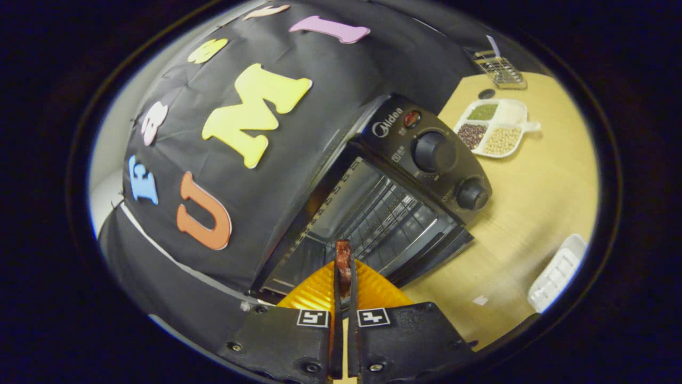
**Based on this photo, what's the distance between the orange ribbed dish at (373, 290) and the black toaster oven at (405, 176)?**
103 millimetres.

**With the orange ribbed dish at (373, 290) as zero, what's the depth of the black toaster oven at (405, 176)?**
45 millimetres.

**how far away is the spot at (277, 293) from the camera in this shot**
206 millimetres.

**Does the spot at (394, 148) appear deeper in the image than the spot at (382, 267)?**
No.

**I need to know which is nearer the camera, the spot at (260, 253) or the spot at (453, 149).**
The spot at (453, 149).

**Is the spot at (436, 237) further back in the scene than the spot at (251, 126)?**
No.

